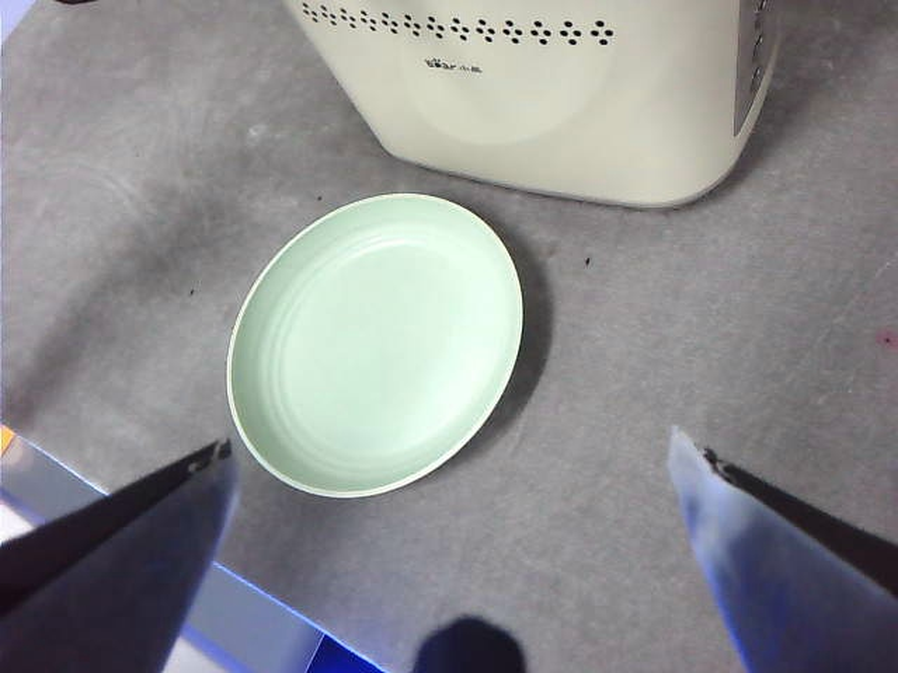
Edge to edge, how wide is the mint-green plate in millimetres?
Best guess: 200 mm.
How far does the mint-green plate at column 376, row 344 sit from the grey table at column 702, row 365 in millimetres?
approx 196 mm
Which is farther out, the grey table or the mint-green plate?
The farther one is the mint-green plate.
